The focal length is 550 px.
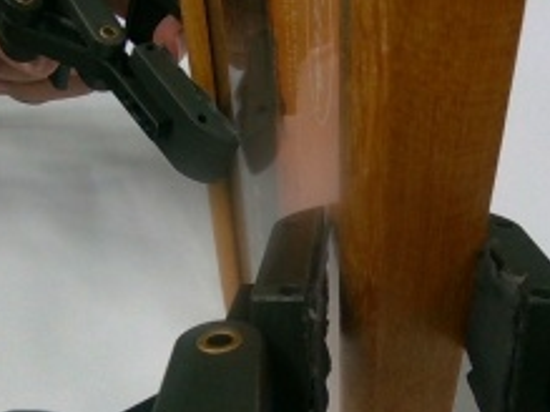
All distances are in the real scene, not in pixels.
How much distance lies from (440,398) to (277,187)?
5.5 cm

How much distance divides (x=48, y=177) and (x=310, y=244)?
26.5 cm

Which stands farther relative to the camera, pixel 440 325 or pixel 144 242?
pixel 144 242

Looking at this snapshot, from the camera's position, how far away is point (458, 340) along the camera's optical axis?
0.294 ft

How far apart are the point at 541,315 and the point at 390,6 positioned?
0.044 metres

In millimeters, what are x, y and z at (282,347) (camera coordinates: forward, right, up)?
(74, 1, -19)

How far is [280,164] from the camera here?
11.3 centimetres

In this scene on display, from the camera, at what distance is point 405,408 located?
9.3 centimetres

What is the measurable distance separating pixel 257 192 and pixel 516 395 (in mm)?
90

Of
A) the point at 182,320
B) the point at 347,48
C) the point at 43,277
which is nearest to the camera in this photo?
the point at 347,48

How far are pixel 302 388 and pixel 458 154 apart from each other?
3.9 cm

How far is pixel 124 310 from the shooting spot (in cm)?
24.5

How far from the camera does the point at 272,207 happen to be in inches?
5.18

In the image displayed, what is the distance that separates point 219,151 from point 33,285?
0.486 ft

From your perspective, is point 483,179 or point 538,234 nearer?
point 483,179

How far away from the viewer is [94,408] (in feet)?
0.695

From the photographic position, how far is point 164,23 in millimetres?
215

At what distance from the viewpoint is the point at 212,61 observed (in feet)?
0.552

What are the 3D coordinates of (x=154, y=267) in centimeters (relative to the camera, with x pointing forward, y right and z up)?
(26.1, -5.5, -2.9)

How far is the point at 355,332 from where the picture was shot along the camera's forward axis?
8.6 cm

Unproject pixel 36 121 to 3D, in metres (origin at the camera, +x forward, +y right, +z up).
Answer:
(0.357, -0.145, 0.051)

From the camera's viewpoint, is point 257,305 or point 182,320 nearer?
point 257,305

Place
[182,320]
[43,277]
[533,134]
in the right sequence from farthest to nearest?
1. [533,134]
2. [43,277]
3. [182,320]
